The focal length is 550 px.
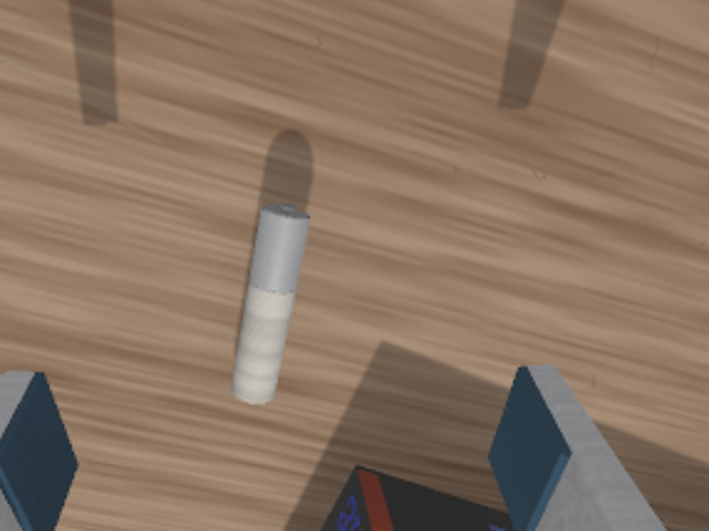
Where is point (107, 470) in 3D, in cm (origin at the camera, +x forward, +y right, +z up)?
(13.2, -6.5, -5.3)

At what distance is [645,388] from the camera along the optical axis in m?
0.149

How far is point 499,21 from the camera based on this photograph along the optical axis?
0.117m

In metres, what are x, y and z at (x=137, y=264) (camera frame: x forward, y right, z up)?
(0.119, -0.049, 0.000)

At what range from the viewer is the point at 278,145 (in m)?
0.117

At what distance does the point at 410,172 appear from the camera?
123 millimetres

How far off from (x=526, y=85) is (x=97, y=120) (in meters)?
0.088

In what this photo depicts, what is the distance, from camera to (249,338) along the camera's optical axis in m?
0.118

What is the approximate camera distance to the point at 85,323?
0.397ft

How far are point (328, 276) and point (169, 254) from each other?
0.118 ft

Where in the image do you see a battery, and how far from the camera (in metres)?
(268, 301), 0.115 metres

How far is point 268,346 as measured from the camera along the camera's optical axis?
11.8cm

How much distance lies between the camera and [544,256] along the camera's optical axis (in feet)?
0.438
